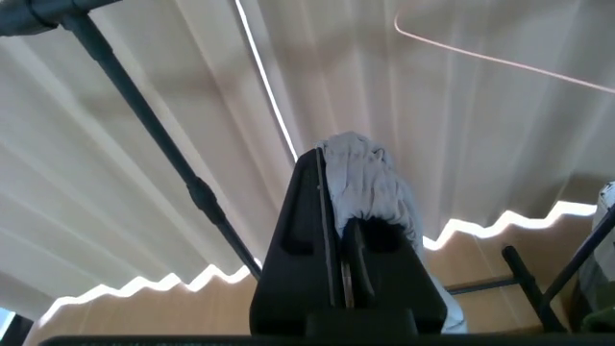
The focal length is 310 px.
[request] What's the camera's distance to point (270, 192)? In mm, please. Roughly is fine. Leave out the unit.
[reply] 989
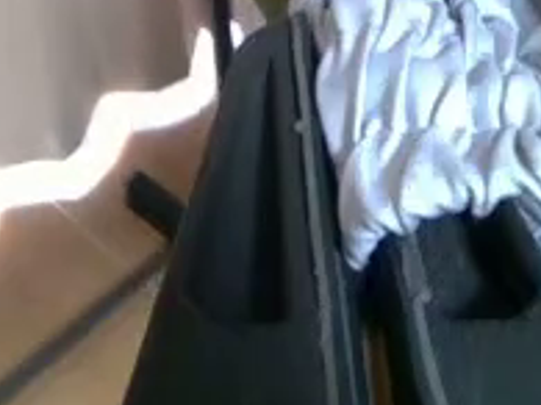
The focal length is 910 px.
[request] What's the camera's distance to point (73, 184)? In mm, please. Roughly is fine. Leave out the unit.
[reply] 1168
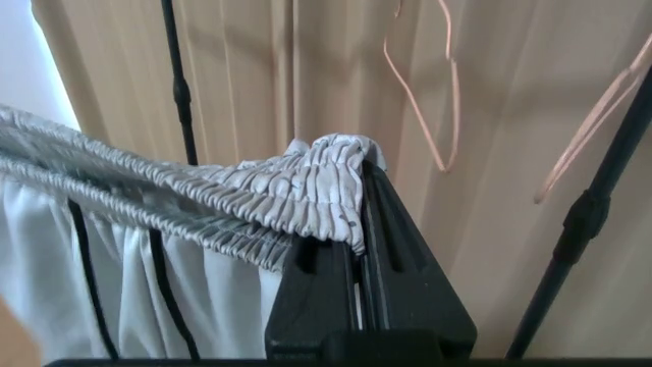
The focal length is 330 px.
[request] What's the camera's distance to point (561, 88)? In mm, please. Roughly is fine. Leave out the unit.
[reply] 574
